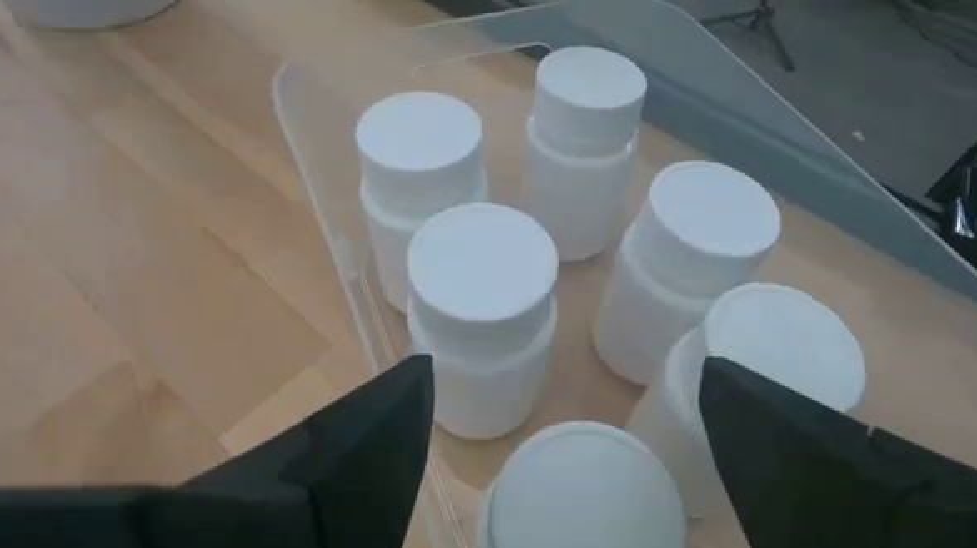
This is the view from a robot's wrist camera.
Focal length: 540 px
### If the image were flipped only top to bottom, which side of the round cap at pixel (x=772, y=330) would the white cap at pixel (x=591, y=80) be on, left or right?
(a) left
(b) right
(a) left

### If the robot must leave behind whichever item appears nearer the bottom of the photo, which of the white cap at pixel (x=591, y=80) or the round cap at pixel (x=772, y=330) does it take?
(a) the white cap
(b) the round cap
(a) the white cap

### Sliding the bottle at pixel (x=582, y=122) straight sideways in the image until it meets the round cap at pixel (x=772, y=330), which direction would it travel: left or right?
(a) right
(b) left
(a) right

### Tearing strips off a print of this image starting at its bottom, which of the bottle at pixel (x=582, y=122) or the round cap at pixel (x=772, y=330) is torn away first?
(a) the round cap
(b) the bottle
(a) the round cap

